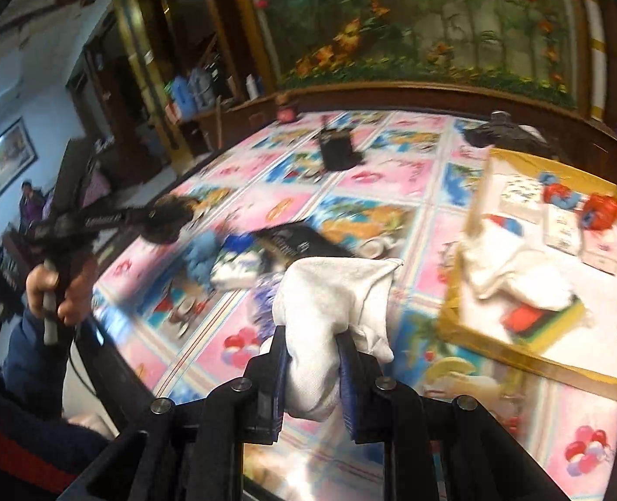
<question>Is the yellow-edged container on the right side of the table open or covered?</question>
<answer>Open</answer>
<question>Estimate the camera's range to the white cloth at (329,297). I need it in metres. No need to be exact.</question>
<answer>0.12</answer>
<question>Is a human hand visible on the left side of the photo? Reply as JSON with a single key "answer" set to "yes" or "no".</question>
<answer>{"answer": "yes"}</answer>
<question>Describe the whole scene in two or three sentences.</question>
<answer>A black two-fingered gripper holds a white cloth over a table with a colorful, mostly pink patterned covering. Assorted items lie on the table, including a black package and a yellow-edged tray of small things on the right. On the left, someone grips a black handheld device, and a decorative panel with plants and orange flowers stands behind the table.</answer>
